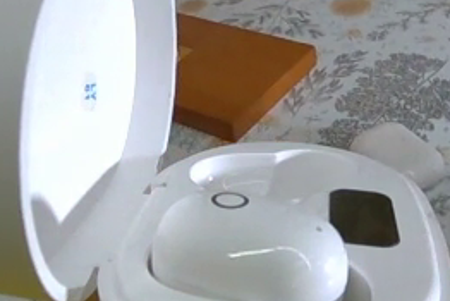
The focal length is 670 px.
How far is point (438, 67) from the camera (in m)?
0.548
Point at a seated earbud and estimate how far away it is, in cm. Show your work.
Position in the image: (258, 251)
Edges: (160, 223), (346, 283)
Apparent size = √((346 - 160)² + (283 - 223)²) = 195 px
Actual size ≈ 2.1 cm
Depth = focal length × actual size / apparent size = 670 × 2.1 / 195 = 7.2 cm
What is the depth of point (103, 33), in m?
0.095
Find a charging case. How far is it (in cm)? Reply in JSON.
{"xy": [60, 69], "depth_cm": 8.4}
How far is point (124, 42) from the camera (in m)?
0.102
